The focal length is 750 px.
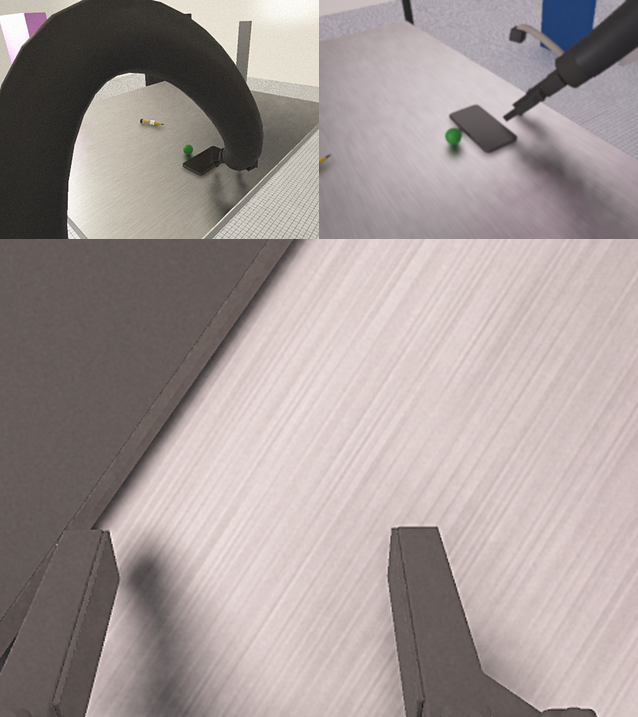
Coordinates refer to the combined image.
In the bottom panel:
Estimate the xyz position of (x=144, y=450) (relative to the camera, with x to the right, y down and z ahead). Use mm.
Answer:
(-37, -6, 159)

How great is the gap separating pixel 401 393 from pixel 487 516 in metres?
0.03

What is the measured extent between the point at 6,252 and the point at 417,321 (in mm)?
91

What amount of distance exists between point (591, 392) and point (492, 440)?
0.072ft

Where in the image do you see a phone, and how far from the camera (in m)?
(42,371), 0.157 m

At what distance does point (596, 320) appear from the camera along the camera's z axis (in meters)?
0.15

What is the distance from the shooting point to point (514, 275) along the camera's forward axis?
157mm

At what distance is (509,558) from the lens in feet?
0.49

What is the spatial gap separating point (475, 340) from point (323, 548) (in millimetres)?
53

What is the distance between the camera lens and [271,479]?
0.515ft

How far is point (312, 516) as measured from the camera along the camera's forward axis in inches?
6.11

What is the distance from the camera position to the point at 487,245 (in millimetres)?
159

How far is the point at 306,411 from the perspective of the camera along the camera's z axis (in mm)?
158

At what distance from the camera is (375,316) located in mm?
159

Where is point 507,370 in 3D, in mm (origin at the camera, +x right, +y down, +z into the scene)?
(39, -22, 155)
